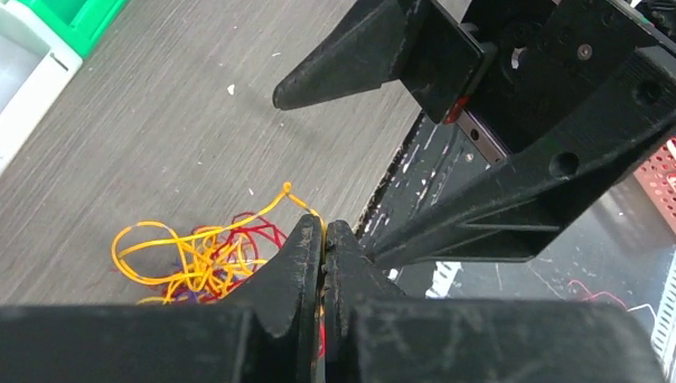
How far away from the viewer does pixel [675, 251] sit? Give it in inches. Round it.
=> 29 inches
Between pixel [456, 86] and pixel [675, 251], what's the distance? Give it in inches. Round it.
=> 28 inches
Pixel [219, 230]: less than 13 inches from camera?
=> nope
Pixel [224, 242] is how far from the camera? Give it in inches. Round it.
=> 19 inches
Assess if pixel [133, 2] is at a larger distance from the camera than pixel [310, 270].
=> yep
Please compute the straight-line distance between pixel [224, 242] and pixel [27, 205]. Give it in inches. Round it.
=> 7 inches
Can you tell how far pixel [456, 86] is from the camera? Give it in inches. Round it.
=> 9 inches
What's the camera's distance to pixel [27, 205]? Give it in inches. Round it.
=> 16 inches
